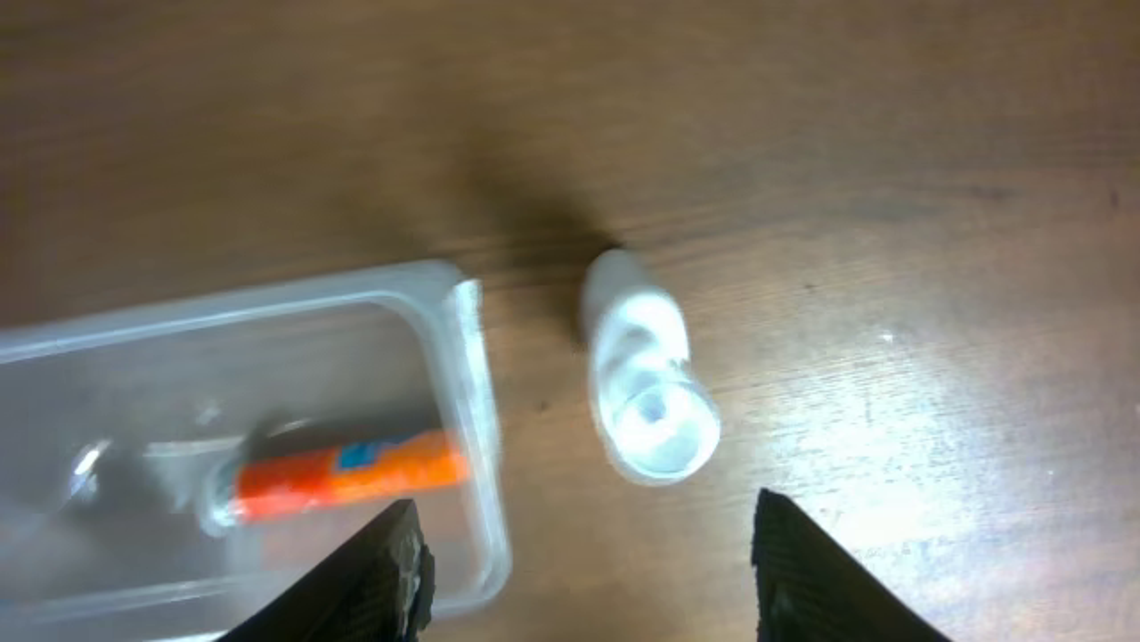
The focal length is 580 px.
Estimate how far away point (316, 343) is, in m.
0.29
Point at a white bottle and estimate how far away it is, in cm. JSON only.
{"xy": [654, 409], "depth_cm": 18.1}
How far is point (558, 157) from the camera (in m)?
0.27
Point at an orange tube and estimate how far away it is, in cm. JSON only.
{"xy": [374, 469], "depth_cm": 27.5}
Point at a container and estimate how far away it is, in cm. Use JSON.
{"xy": [323, 362], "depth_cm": 29.4}
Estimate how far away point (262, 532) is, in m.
0.32
